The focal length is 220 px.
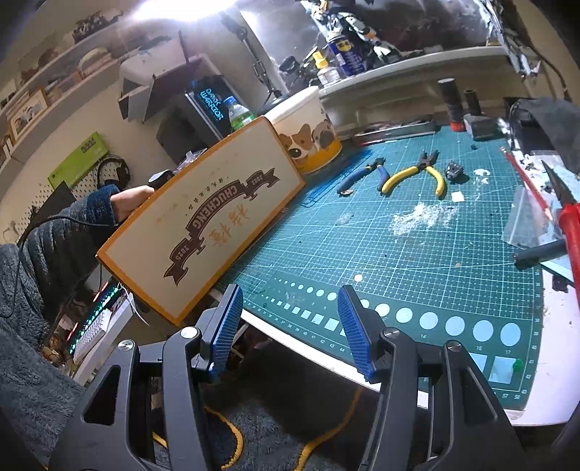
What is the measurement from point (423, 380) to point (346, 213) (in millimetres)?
218

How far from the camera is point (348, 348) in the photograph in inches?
5.83

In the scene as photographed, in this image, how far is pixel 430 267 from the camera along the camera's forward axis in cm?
15.9

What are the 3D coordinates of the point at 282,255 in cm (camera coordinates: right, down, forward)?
(-0.8, 2.9, 28.7)

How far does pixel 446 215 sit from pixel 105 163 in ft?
4.350

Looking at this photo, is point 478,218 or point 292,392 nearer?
point 478,218

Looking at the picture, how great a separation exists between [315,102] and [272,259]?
31.5cm

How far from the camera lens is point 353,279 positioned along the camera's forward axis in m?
0.198

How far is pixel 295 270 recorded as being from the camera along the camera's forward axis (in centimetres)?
25.1

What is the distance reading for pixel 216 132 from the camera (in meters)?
0.651

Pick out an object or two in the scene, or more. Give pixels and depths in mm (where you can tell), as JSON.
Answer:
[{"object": "dog-print tub", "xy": [308, 134], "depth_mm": 400}, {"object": "green cutting mat", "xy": [399, 254], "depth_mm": 189}, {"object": "plastic bag", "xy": [526, 216]}, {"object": "printed box", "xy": [203, 224], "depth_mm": 298}]

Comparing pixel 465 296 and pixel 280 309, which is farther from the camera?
pixel 280 309

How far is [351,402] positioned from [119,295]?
81.3 cm

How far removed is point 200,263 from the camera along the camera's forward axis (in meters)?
0.298

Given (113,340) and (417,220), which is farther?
(113,340)

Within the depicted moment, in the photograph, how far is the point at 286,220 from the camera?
352 mm

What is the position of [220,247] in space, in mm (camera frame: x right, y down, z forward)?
(-99, 21, 318)

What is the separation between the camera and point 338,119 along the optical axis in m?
0.541
